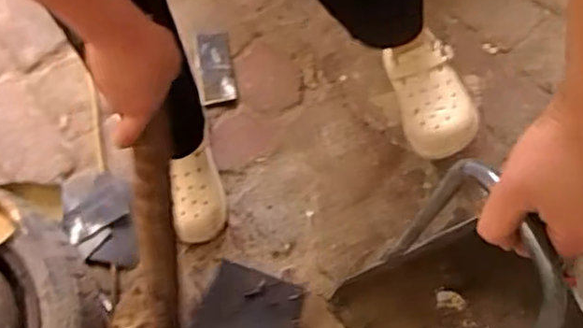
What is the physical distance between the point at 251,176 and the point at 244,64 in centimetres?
20.4

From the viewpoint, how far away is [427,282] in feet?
2.97

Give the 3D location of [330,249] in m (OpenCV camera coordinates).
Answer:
(0.058, 0.126, 0.943)

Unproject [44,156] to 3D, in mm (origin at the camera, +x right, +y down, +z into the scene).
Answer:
(-387, -10, 1042)

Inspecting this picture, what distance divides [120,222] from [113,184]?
0.07 meters

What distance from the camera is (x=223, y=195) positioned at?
992 millimetres

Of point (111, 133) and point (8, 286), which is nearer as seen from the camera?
point (8, 286)

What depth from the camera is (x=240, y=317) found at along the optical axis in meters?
0.92

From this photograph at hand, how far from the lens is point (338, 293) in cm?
91.7

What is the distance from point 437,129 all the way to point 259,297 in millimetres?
350

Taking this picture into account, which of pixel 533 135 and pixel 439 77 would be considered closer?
pixel 533 135

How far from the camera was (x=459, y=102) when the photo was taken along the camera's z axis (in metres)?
0.94

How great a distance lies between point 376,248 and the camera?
933 mm

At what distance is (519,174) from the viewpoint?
0.39 m

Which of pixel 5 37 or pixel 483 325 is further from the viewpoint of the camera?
pixel 5 37

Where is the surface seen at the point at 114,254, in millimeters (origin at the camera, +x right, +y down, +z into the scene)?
(-261, 135, 963)

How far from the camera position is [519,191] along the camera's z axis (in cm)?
38.3

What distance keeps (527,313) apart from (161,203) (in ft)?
1.68

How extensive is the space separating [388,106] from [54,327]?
588 millimetres

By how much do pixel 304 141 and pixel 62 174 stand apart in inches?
14.90

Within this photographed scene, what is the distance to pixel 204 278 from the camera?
93.9 cm

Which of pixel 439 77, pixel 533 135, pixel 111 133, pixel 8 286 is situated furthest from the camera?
pixel 111 133

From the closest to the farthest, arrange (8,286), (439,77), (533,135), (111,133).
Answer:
(533,135), (8,286), (439,77), (111,133)
